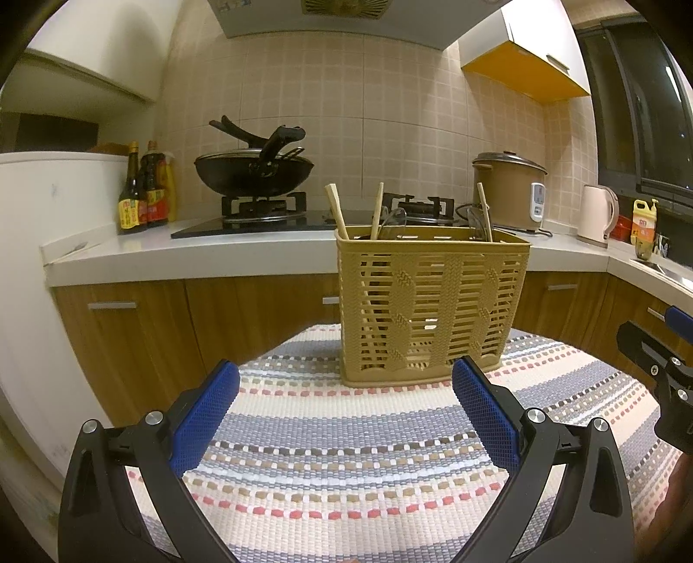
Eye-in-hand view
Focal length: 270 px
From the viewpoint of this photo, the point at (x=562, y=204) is 92.7 cm away.
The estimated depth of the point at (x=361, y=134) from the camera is 85.5 cm.
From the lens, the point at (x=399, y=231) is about 26.5 cm away.
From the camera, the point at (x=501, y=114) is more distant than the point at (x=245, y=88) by 15.0 cm.
